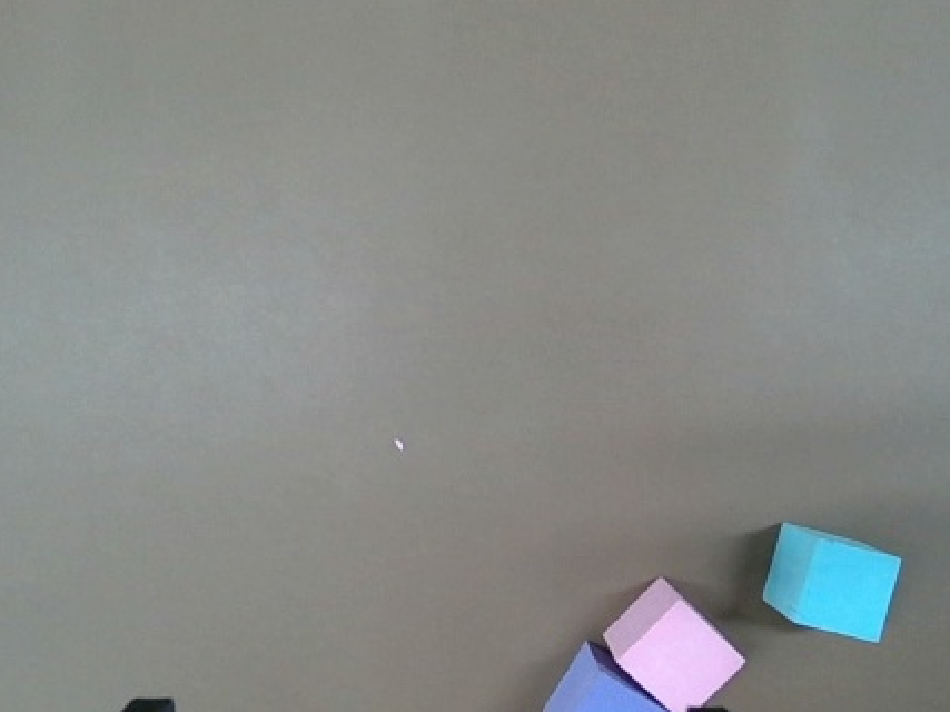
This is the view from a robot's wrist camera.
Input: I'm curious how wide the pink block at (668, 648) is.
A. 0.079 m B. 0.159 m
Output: A
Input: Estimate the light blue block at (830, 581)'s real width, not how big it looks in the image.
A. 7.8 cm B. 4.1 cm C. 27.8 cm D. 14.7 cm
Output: A
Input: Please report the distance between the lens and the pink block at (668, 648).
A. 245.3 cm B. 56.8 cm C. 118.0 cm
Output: B
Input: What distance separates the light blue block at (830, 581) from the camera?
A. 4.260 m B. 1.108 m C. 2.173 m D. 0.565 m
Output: D
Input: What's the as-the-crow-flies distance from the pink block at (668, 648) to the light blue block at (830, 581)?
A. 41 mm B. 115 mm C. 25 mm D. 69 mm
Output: B
